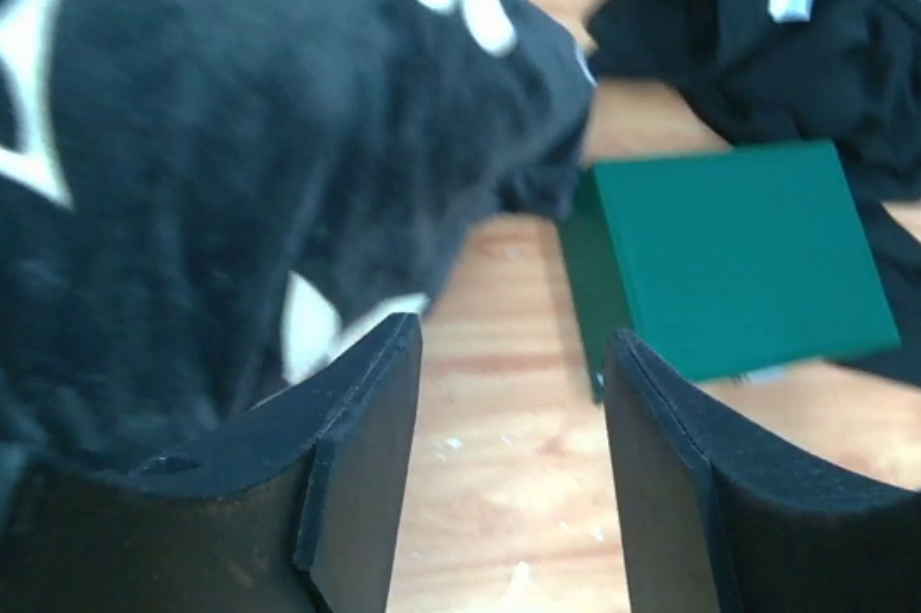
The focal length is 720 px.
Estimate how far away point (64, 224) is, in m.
0.293
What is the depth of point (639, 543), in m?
0.107
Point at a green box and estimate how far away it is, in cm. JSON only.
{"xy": [716, 248], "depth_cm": 52.9}
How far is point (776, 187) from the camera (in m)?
0.563
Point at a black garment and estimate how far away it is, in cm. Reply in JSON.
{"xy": [843, 75], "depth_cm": 62.5}
